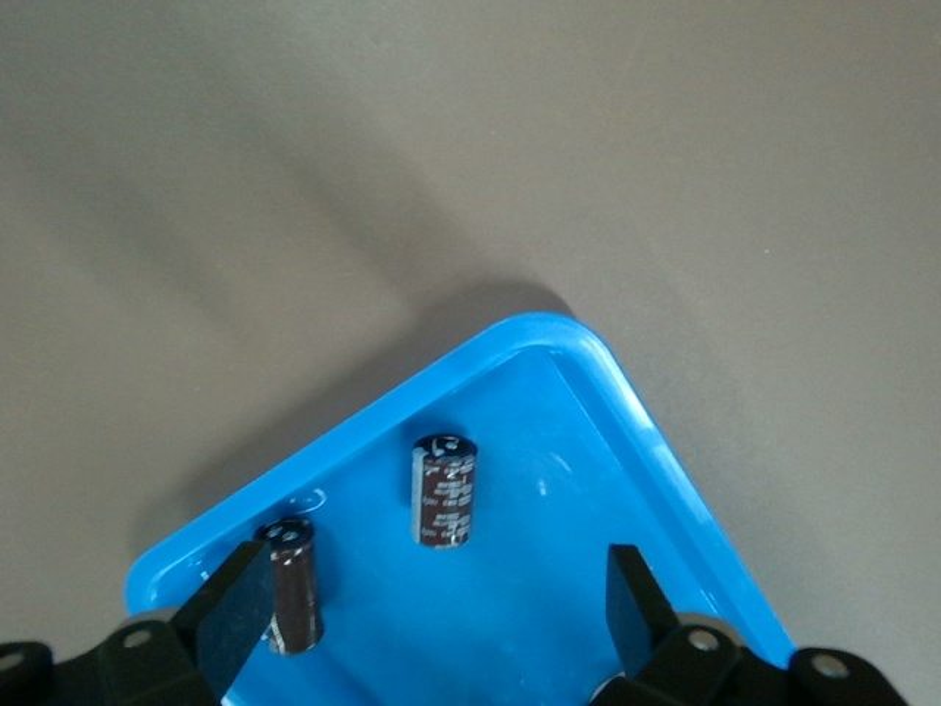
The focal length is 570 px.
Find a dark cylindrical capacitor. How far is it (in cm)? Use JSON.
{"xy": [443, 456], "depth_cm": 25.3}
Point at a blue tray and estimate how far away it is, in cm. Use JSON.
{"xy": [494, 618], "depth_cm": 30.9}
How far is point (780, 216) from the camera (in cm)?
25.2
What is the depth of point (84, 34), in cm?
22.8
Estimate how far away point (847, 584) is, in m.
0.309
